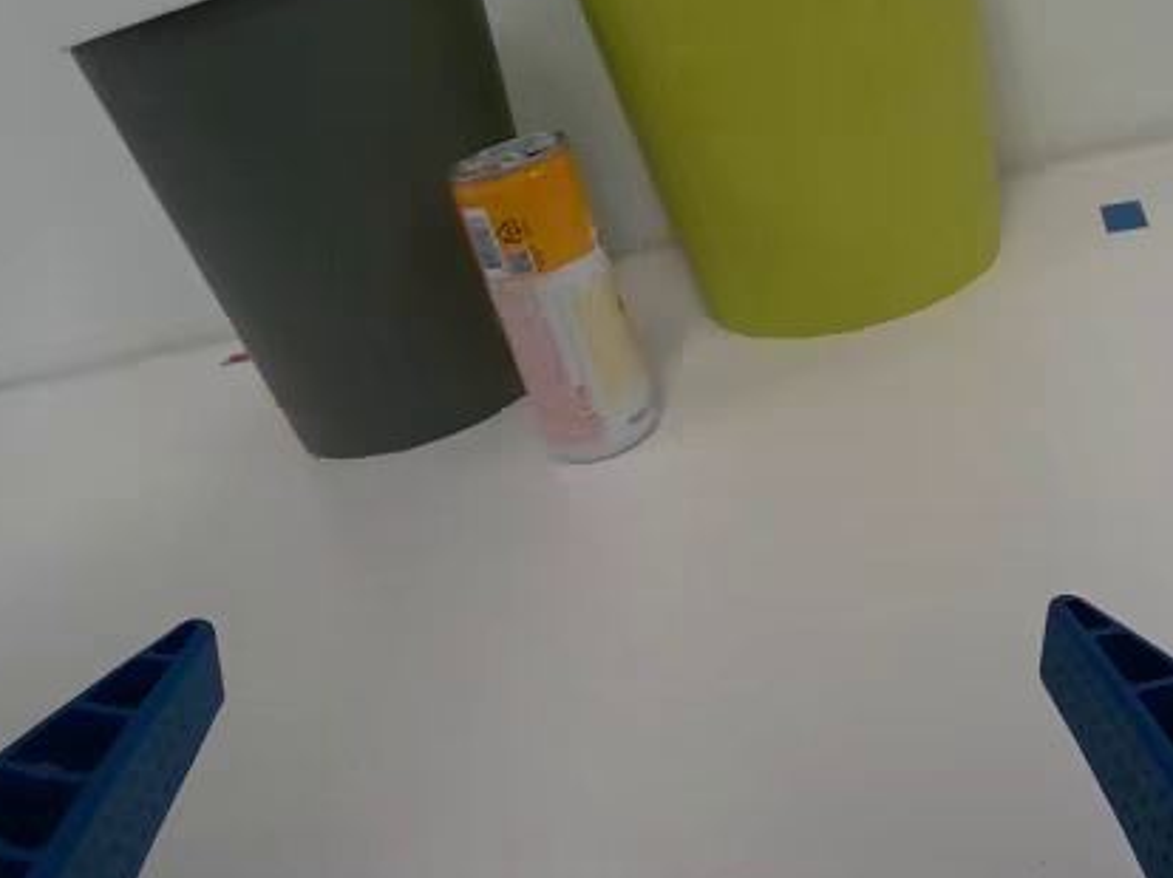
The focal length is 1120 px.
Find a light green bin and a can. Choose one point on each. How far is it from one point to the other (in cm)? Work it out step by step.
Light green bin: at (800, 77), depth ≈ 46.5 cm
Can: at (559, 298), depth ≈ 44.7 cm
Difference in the image plane ≈ 13.6 cm
Depth difference = 46.5 - 44.7 = 1.8 cm
Distance = sqrt(difference in the image plane^2 + depth difference^2) = sqrt(13.6^2 + 1.8^2) = 13.7 cm
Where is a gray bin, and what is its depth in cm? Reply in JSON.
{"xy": [330, 194], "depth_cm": 48.9}
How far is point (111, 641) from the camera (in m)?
0.46
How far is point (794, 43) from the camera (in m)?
0.46
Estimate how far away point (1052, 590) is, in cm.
32.0
